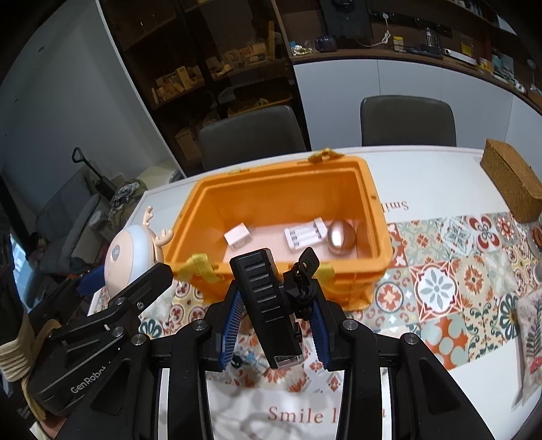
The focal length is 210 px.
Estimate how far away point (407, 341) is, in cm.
5.8
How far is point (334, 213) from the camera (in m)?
0.38
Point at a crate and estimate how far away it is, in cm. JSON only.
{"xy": [369, 190], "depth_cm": 24.5}
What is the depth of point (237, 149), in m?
0.71
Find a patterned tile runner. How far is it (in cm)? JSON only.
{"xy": [440, 281], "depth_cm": 27.2}
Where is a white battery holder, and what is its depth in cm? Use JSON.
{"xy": [305, 237], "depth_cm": 38.0}
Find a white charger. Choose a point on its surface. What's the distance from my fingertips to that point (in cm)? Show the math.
Where the fingertips would meet: at (275, 290), depth ≈ 12.9 cm
White charger: at (237, 237), depth ≈ 40.6 cm
Forward = object depth − fingertip depth = 40.6 − 12.9 = 27.7 cm
Right of the fingertips ≈ -7.3 cm
Down from the fingertips ≈ -2.8 cm
Straight-line distance = √(forward² + right² + down²) = √(27.7² + (-7.3)² + (-2.8)²) = 28.8 cm
